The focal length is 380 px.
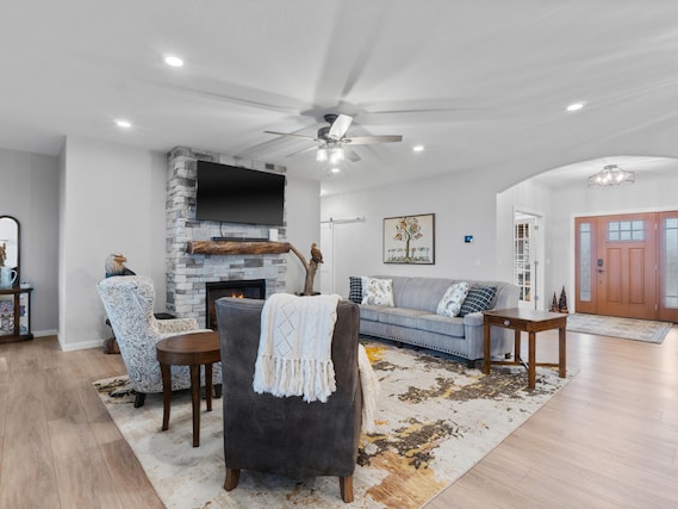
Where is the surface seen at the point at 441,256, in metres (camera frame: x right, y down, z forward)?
(1.65, 0.04, 6.09)

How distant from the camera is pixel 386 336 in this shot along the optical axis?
4933 mm

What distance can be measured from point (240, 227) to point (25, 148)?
2.87 meters

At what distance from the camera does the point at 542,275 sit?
739 centimetres

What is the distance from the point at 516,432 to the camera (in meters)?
2.54

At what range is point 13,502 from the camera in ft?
5.83

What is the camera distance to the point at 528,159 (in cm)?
506

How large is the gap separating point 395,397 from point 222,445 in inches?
55.9

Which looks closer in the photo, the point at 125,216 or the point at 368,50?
the point at 368,50

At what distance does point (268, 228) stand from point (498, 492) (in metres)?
4.46

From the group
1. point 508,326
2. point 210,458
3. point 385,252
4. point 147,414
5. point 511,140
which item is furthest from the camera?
point 385,252

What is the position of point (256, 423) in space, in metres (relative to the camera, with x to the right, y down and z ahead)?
(-0.39, 0.79, 1.77)

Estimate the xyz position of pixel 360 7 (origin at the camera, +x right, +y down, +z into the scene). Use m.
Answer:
(0.12, -1.36, 2.08)

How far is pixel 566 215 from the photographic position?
7.68m

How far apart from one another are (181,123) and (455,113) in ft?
9.05

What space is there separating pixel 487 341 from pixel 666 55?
103 inches

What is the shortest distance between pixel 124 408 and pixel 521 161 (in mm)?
5292

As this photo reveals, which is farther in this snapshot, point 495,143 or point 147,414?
point 495,143

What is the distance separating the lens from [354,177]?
637 cm

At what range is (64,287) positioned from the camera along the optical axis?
4359 millimetres

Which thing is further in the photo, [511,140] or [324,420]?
[511,140]

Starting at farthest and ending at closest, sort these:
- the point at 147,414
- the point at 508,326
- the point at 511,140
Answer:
the point at 511,140 → the point at 508,326 → the point at 147,414

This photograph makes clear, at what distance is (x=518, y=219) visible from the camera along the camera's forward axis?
769cm
